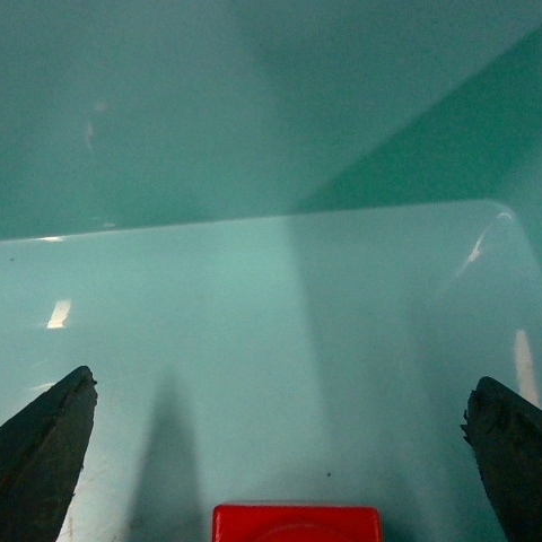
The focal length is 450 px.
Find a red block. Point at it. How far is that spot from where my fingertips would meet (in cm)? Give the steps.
Where the fingertips would meet: at (279, 384), depth ≈ 10.1 cm
Red block: at (236, 522), depth ≈ 7.9 cm
Ahead = object depth − fingertip depth = 7.9 − 10.1 = -2.2 cm
Right of the fingertips ≈ -0.9 cm
Down from the fingertips ≈ 1.9 cm
Distance = √(ahead² + right² + down²) = √((-2.2)² + (-0.9)² + 1.9²) = 3.0 cm
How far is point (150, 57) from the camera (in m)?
0.10
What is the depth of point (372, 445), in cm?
11.6
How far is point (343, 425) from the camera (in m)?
0.12
